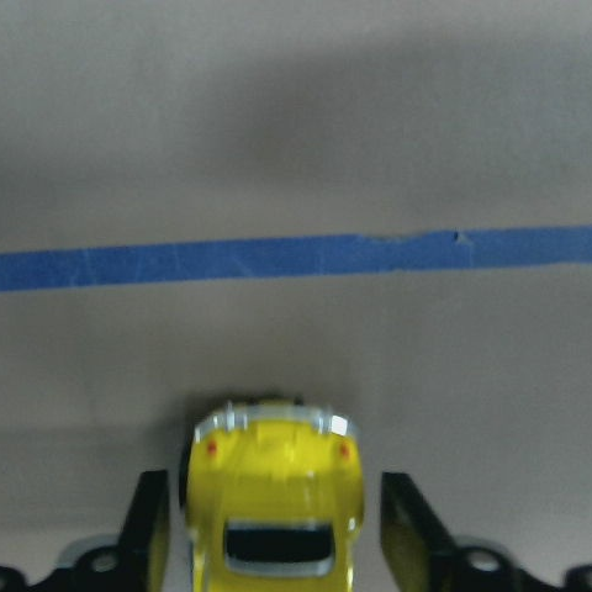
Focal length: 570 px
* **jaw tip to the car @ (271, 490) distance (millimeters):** 25
